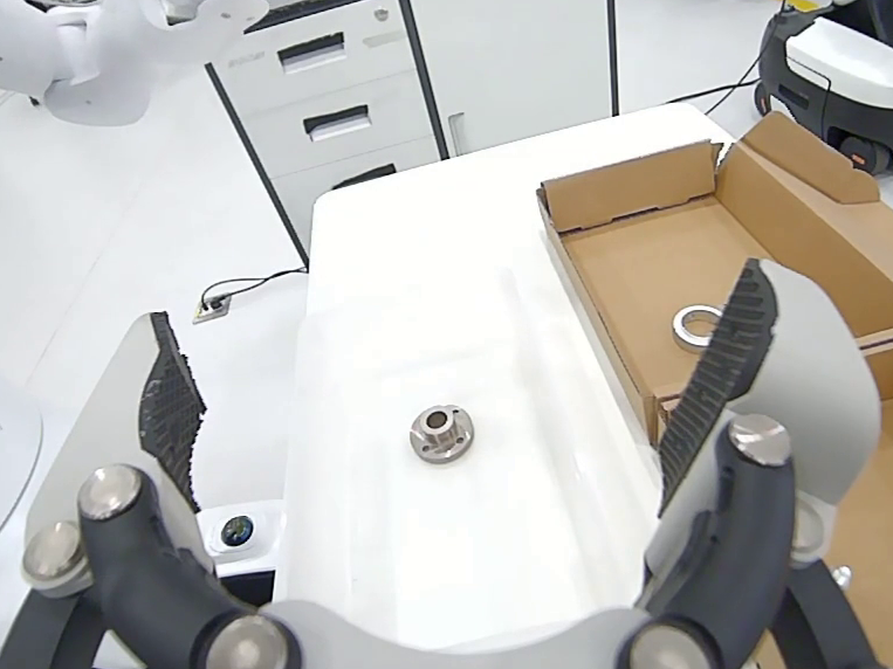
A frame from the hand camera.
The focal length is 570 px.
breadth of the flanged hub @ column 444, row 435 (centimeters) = 5.5
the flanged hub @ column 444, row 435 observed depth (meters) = 0.469
